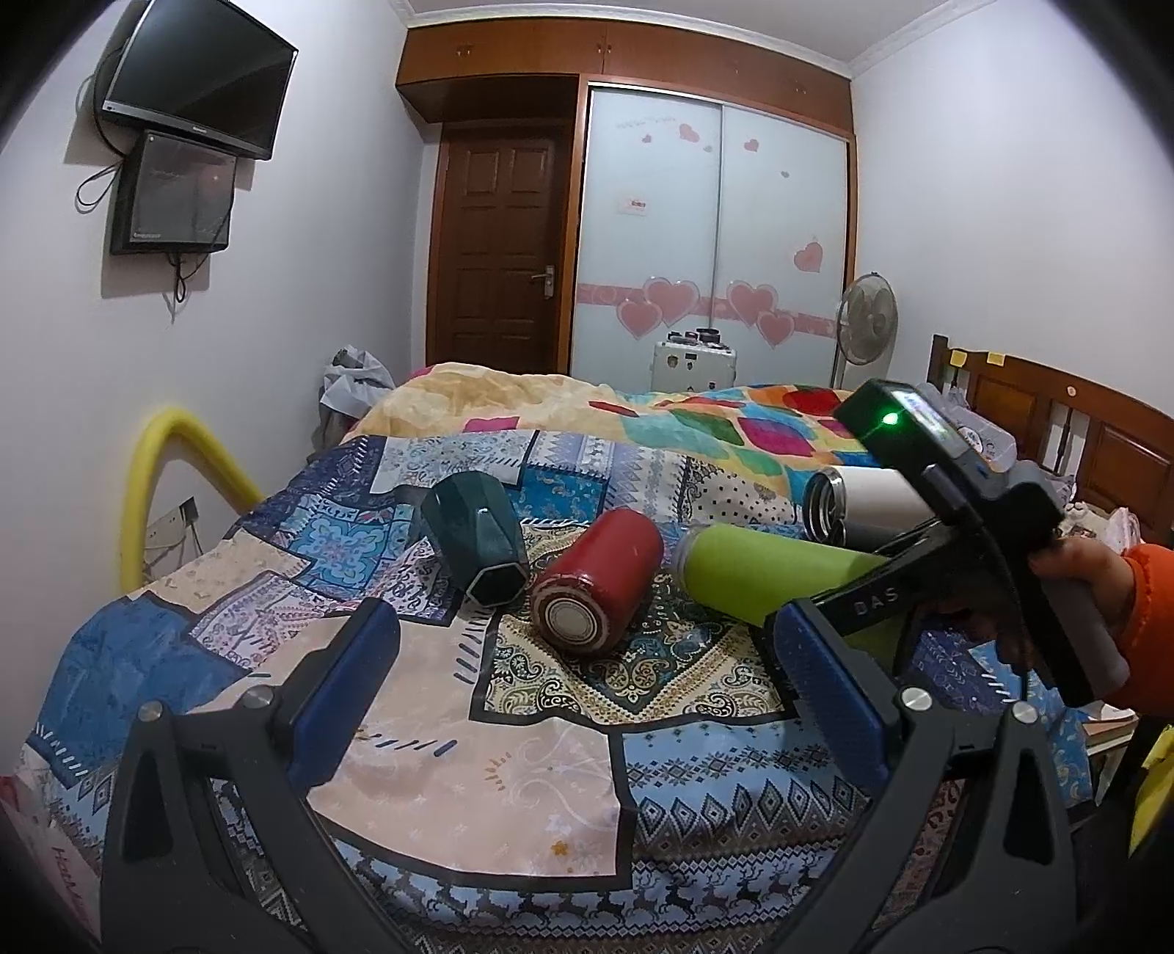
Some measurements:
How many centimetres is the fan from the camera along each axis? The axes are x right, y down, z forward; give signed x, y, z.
(121.5, -66.5, 159.7)
